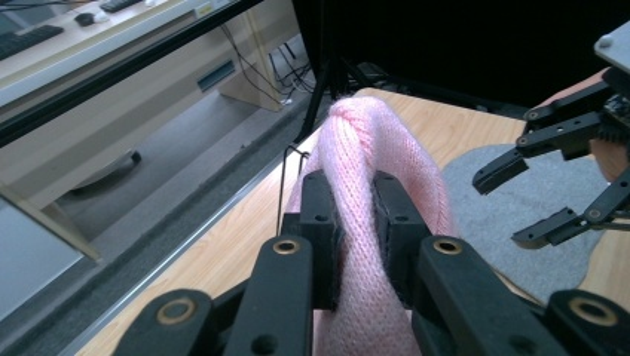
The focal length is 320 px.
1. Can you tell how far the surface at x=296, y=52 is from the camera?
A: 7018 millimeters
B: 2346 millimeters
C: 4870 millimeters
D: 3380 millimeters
B: 2346 millimeters
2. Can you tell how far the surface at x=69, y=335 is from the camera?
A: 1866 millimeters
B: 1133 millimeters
B: 1133 millimeters
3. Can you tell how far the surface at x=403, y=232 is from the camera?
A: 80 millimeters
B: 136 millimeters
A: 80 millimeters
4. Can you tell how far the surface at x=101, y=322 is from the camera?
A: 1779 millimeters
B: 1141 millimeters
B: 1141 millimeters
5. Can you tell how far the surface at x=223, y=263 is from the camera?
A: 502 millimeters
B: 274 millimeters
A: 502 millimeters
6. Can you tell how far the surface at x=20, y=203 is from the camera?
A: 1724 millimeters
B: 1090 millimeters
B: 1090 millimeters
